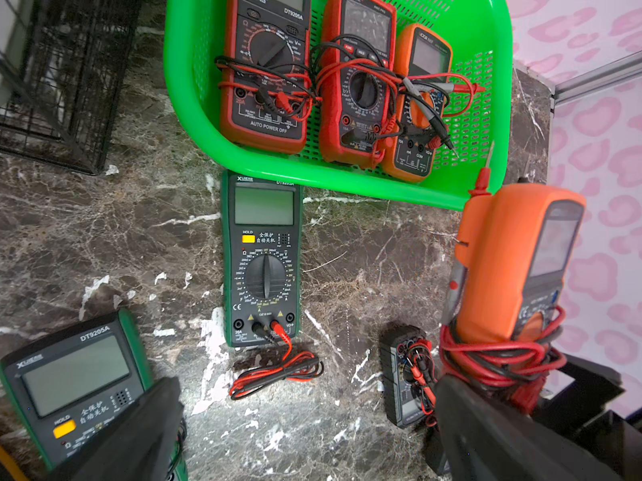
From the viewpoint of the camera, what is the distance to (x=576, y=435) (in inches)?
7.16

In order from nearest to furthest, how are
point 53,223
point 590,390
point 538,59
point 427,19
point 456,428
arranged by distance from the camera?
point 456,428 → point 590,390 → point 53,223 → point 427,19 → point 538,59

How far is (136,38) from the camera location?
0.802ft

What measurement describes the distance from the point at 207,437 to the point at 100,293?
175 mm

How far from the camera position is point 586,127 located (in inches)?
23.82

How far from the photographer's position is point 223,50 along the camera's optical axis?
273 mm

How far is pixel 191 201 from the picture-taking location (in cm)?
26.8

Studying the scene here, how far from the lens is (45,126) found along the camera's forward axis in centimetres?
21.5

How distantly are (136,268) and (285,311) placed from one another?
0.150 metres

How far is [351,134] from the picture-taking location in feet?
0.892

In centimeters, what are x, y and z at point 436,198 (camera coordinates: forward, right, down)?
(29.1, 12.1, -4.1)

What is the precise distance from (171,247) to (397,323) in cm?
31.0

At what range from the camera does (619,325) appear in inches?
21.75

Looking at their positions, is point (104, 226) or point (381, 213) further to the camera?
point (381, 213)

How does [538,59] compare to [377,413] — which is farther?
[538,59]

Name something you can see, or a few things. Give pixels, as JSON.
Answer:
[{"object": "wire rack", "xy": [69, 83]}]

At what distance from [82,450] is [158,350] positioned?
23.1 centimetres

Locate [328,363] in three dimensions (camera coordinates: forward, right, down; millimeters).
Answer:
(345, 8, 147)
